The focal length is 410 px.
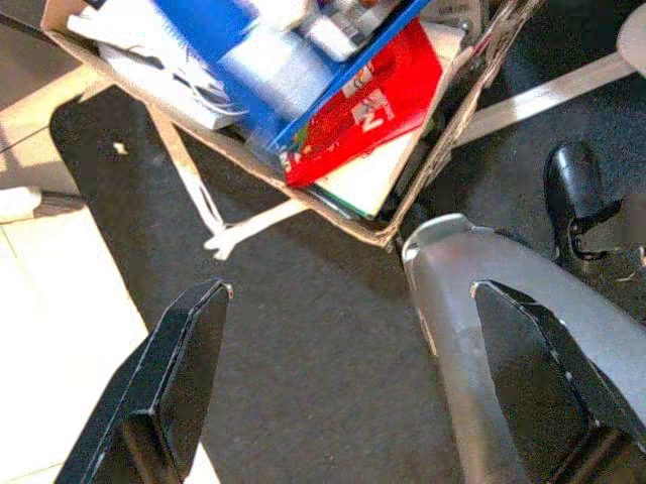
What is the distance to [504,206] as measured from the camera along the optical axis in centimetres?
58.3

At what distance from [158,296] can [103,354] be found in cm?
17.7

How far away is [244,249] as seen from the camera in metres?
0.648

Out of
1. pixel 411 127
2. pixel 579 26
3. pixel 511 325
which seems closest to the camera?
pixel 511 325

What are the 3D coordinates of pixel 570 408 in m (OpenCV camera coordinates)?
(0.042, 0.028, 0.069)

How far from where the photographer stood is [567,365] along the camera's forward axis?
7.3 centimetres

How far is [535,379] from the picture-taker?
81 millimetres

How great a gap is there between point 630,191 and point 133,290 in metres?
0.774

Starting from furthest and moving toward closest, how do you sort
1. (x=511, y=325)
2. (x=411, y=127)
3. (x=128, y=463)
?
(x=411, y=127), (x=511, y=325), (x=128, y=463)

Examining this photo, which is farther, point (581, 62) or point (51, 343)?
point (51, 343)

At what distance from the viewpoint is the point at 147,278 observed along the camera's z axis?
2.250 feet

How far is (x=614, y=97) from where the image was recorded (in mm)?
544

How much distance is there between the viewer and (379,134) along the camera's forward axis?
0.426 meters

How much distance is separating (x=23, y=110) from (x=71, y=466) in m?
0.818

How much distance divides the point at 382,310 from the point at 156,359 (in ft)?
1.880

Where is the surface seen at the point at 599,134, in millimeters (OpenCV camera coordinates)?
(376, -149, 553)

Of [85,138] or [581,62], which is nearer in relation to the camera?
[581,62]

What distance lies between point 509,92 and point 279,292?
0.443 meters

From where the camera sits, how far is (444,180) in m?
0.589

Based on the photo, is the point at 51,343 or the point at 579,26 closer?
the point at 579,26

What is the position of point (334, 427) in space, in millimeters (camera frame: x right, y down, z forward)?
(17, 301, 670)

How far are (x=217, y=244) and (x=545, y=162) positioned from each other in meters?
0.501

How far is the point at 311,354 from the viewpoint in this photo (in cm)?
65.6
